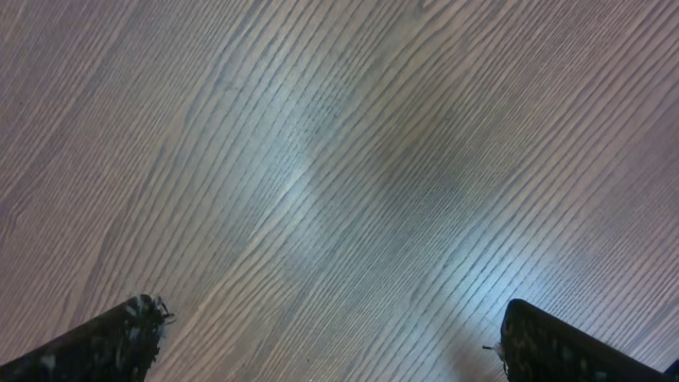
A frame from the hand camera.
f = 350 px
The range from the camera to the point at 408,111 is 32 centimetres.
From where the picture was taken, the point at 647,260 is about 34 centimetres away.
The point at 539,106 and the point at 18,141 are 50 centimetres apart.
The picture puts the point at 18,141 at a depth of 33 centimetres.
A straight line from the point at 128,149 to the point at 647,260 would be 52 centimetres long.
